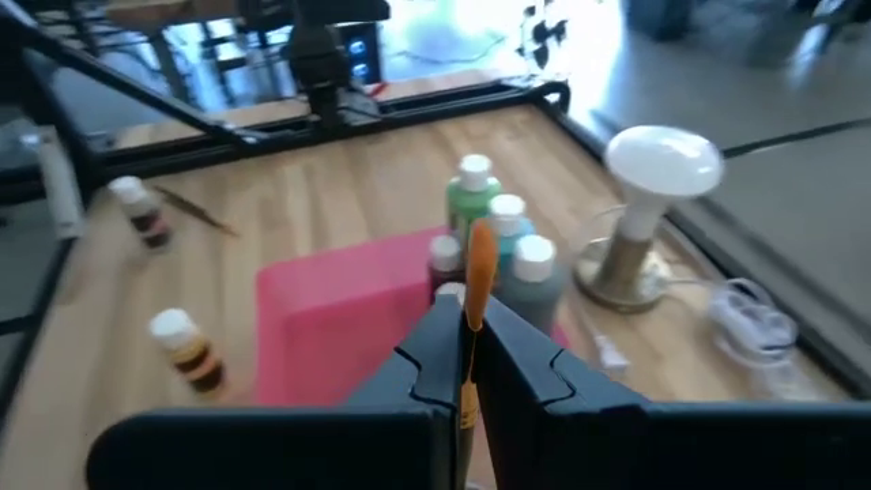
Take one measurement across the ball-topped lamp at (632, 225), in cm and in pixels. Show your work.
Physical size ≈ 18.4 cm
Edge pixels: (595, 300), (680, 130)
Size in the image = sqrt((680 - 595)^2 + (300 - 130)^2) = 190 px
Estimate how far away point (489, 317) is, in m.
0.090
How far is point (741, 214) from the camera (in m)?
1.858
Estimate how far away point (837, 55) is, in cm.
292.6
